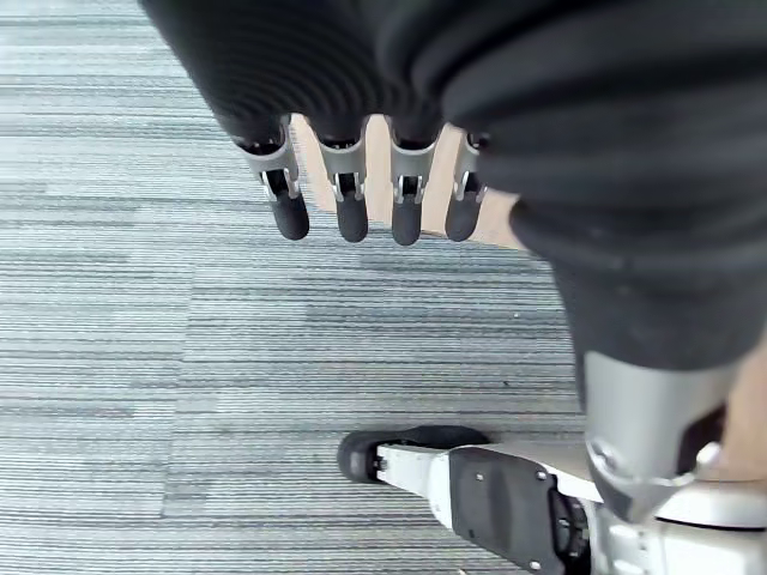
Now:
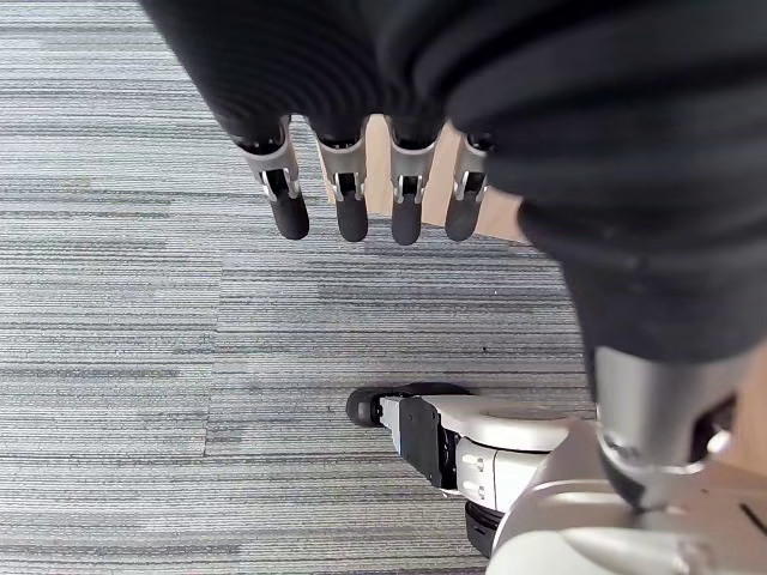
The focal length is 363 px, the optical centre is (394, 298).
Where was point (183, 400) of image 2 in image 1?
[139, 446]
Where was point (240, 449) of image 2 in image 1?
[205, 510]
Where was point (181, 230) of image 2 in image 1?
[147, 241]
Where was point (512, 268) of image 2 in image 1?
[535, 286]
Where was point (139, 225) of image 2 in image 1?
[99, 236]
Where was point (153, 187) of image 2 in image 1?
[118, 192]
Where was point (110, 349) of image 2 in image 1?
[57, 381]
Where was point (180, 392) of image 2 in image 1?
[135, 436]
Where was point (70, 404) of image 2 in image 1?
[6, 448]
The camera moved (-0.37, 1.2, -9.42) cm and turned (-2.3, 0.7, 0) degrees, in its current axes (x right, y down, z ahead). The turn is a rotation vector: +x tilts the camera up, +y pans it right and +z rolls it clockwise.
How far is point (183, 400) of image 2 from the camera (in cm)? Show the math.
Match in image 1: (139, 446)
Lens distortion: small
Without the rotation = (139, 446) rotated by (2.3, -0.7, 0) degrees = (136, 430)
Shift in x = 136 - 183 = -47 px
Pixels from centre = 136 - 394 = -258 px
Depth = (focal length · move right - pixels from centre · move ahead) / shift = (363 · (-0.37) - (-258) · (-9.42)) / (-47) = (-134.31 - 2430.36) / (-47) = -2564.67 / (-47) = 54.6 cm
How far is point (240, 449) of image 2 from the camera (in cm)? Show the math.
Match in image 1: (205, 510)
Lens distortion: small
Without the rotation = (205, 510) rotated by (2.3, -0.7, 0) degrees = (204, 492)
Shift in y = 492 - 449 = 43 px
Pixels from centre = 492 - 298 = 194 px
Depth = (focal length · move down - pixels from centre · move ahead) / shift = (363 · 1.2 - 194 · (-9.42)) / 43 = (435.6 - (-1827.48)) / 43 = 2263.08 / 43 = 52.6 cm
